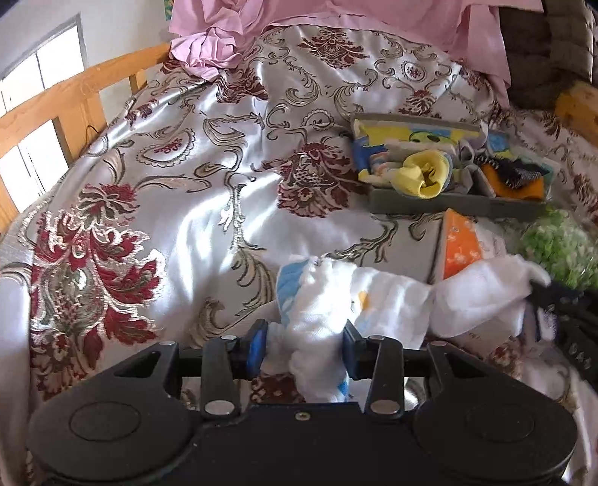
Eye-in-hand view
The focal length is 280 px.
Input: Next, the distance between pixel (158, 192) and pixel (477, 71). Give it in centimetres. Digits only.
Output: 84.1
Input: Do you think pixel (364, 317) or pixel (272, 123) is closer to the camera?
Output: pixel (364, 317)
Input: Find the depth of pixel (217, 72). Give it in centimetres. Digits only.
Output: 53.2
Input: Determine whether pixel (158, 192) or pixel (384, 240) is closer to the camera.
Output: pixel (158, 192)
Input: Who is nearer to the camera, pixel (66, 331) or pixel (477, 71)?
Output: pixel (66, 331)
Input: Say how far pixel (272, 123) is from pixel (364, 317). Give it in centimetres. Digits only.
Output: 41.8
